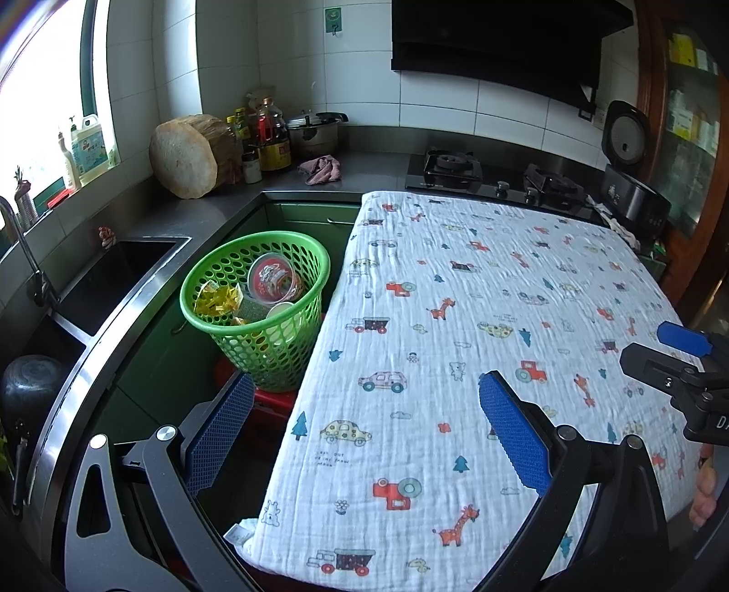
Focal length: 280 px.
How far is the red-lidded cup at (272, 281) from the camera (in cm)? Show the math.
True size ~ 9.4 cm
Opposite edges: (263, 253), (280, 303)
Apparent size = sqrt((280 - 263)**2 + (303 - 253)**2) = 53 px
Distance = focal length * true size / apparent size = 280 * 9.4 / 53 = 49.7 cm
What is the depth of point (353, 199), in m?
0.77
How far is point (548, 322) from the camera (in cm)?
36.5
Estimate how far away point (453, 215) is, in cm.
61.7
